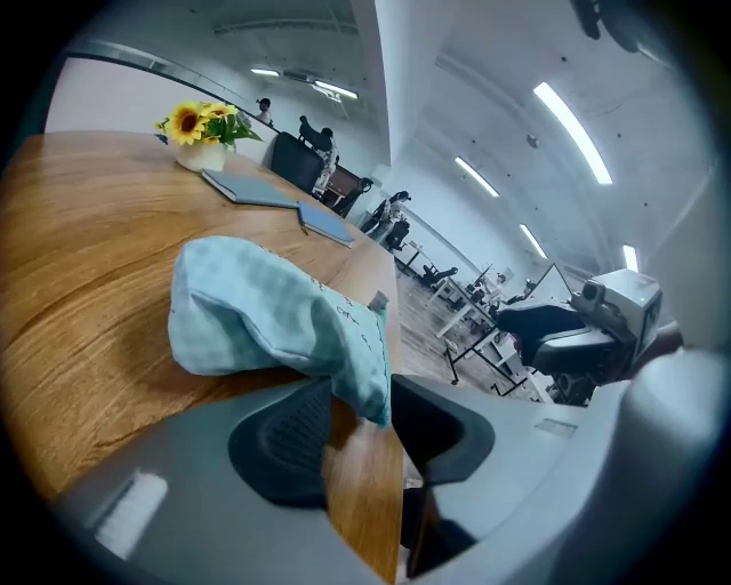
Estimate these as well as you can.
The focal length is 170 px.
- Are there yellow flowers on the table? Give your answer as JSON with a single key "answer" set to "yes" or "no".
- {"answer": "yes"}
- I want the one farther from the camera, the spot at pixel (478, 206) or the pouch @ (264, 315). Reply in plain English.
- The spot at pixel (478, 206) lies farther out.
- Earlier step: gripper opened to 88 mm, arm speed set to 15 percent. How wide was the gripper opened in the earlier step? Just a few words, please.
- 88 mm
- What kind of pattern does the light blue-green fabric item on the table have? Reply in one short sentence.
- It has a pale checked pattern.
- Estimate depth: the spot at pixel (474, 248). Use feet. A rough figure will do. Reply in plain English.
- Depth: 14 feet.
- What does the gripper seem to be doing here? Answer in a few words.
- Gripping a soft fabric item
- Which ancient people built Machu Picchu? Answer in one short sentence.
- Machu Picchu was built by the Inca.
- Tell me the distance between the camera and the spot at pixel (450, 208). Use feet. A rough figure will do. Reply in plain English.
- The spot at pixel (450, 208) sits about 13 feet away.
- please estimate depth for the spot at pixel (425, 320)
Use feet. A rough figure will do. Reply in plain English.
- About 9 feet.
